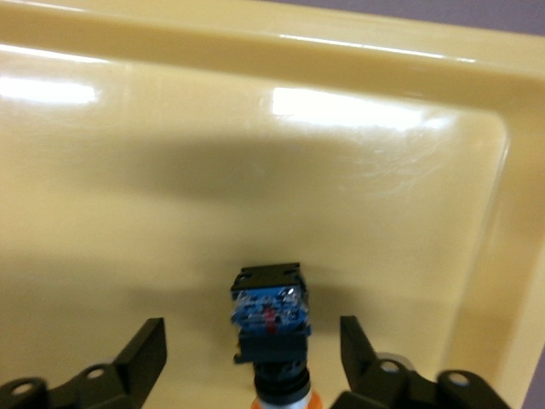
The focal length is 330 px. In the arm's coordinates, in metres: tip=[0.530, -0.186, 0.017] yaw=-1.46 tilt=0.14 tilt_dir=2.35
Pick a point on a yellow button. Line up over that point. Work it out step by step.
Yellow button: at (271, 324)
Where the gripper would land: (252, 325)
Offset right in the picture ≈ 0.011 m
Offset up in the picture ≈ 0.007 m
Picture right, in the arm's axes = (cos(yaw), sin(yaw)) = (cos(-1.46), sin(-1.46)) = (0.111, -0.994)
Picture up, in the arm's axes = (-sin(yaw), cos(yaw)) = (0.994, 0.111)
Move = offset right × picture right + offset up × picture up = 0.011 × (0.111, -0.994) + 0.007 × (0.994, 0.111) = (0.008, -0.010) m
Goal = tip + move = (0.530, -0.186) + (0.008, -0.010) = (0.538, -0.196) m
Length of the move = √(0.008² + (-0.010)²) = 0.013 m
Already lined up (within 0.02 m)? 0.013 < 0.02, so yes
